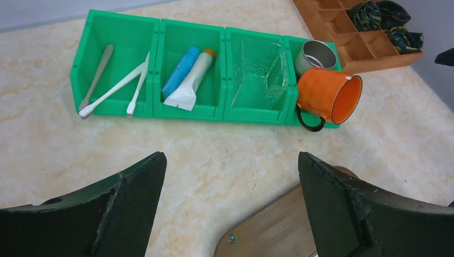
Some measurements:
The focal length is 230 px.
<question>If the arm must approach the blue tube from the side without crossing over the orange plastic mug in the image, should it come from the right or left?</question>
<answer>left</answer>
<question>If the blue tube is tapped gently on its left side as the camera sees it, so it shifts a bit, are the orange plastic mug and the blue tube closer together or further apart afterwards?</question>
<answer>closer together</answer>
